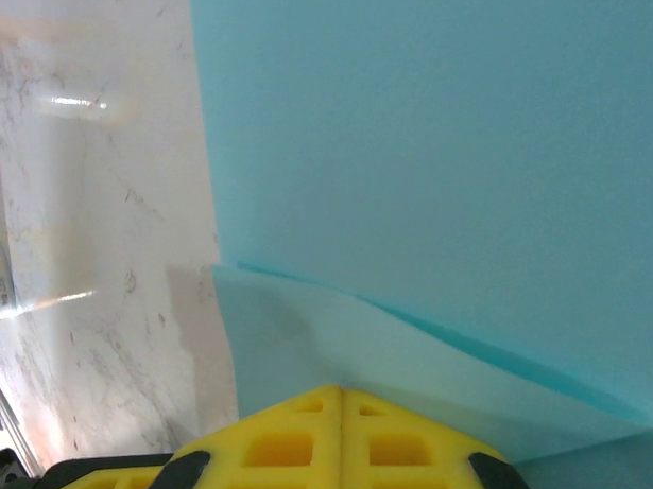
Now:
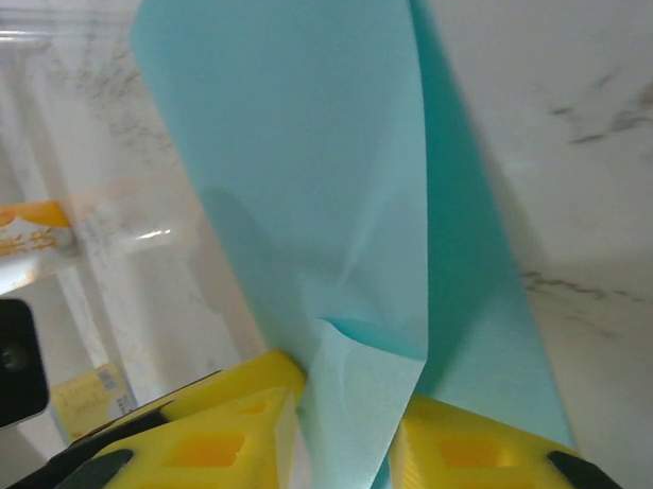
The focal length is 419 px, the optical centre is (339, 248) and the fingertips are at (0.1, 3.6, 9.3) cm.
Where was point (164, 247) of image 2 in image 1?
[105, 123]
